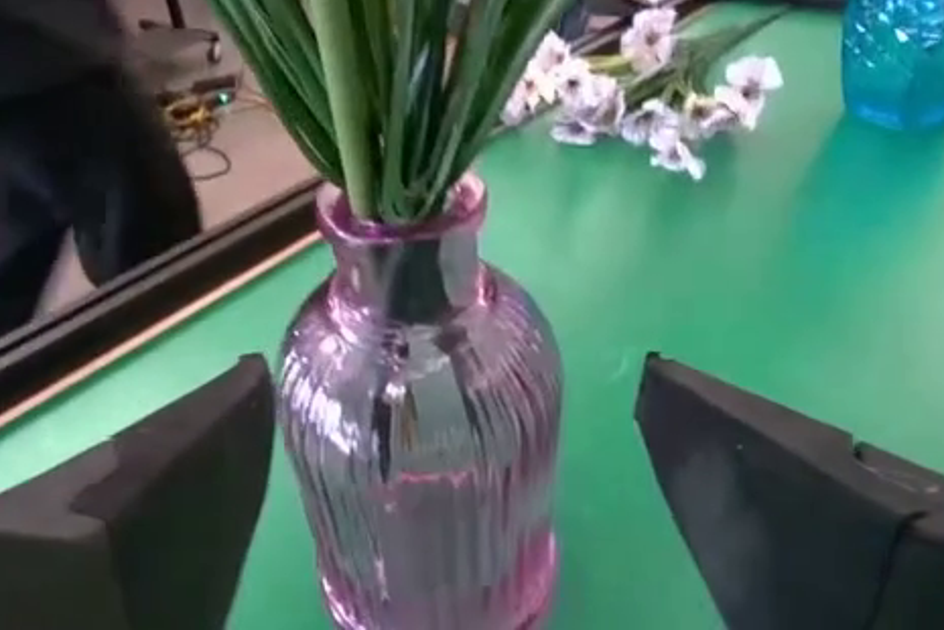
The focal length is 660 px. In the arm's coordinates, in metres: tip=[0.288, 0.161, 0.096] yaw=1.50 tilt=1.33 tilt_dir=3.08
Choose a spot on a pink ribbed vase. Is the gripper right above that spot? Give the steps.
Pink ribbed vase: pixel (419, 448)
Spot straight below the gripper: (465, 447)
Gap right in the picture ≈ -0.008 m
Gap up in the picture ≈ -0.001 m
Picture right, in the arm's axes = (cos(yaw), sin(yaw)) = (cos(1.50), sin(1.50)) = (0.071, 0.997)
Picture up, in the arm's axes = (-sin(yaw), cos(yaw)) = (-0.997, 0.071)
Move = gap right × picture right + gap up × picture up = -0.008 × (0.071, 0.997) + (-0.001) × (-0.997, 0.071) = (0.000, -0.008) m
Goal = tip + move = (0.288, 0.161) + (0.000, -0.008) = (0.288, 0.153) m
Length of the move = √(0.000² + (-0.008)²) = 0.008 m
Lined up (within 0.02 m)? 0.008 < 0.02, so yes
